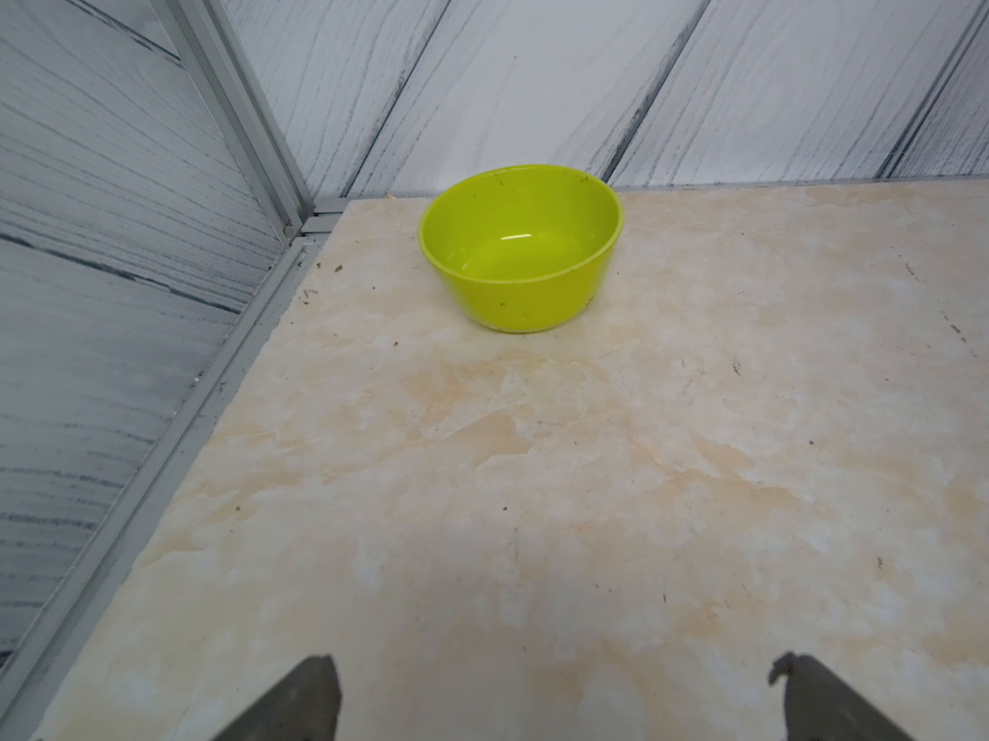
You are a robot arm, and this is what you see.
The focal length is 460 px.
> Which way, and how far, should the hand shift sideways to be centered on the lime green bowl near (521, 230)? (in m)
Left 0.015 metres.
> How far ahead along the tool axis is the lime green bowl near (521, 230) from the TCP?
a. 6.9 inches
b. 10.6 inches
b
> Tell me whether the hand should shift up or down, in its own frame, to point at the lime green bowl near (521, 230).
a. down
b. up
b
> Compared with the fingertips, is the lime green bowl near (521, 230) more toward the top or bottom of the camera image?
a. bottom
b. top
b
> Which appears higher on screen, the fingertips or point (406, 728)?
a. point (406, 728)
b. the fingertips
b
